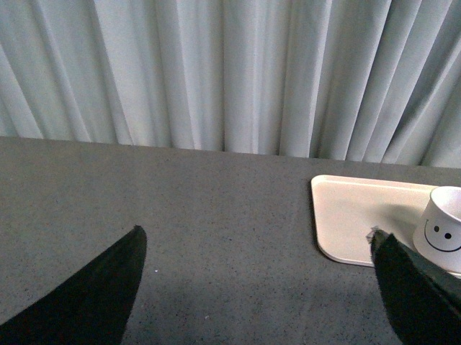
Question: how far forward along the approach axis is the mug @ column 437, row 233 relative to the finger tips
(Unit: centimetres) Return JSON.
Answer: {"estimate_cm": 20.5}

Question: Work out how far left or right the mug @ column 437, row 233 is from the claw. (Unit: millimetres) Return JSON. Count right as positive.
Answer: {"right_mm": 261}

